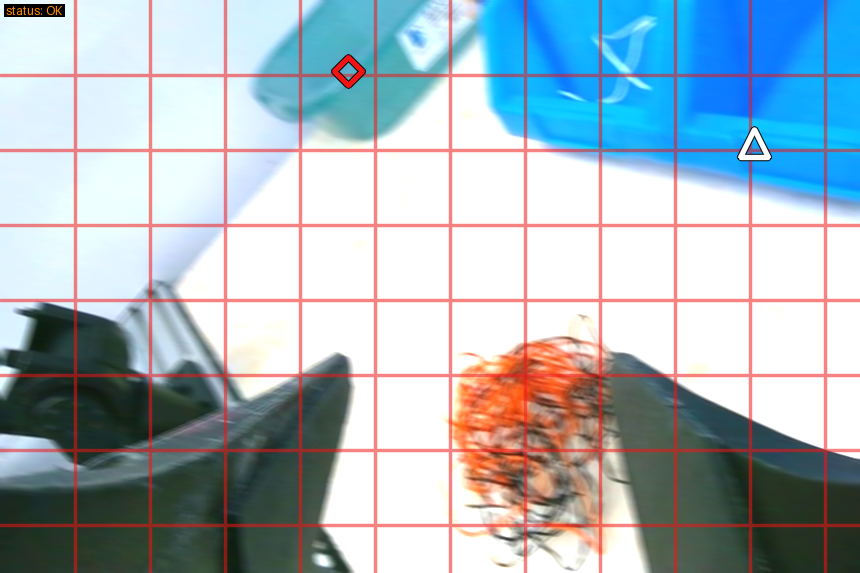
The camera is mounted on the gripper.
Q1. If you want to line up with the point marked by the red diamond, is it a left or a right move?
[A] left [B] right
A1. A

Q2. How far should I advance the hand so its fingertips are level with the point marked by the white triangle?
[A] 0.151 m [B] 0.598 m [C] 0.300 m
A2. A

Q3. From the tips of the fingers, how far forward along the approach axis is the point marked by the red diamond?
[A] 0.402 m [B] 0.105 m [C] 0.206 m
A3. A

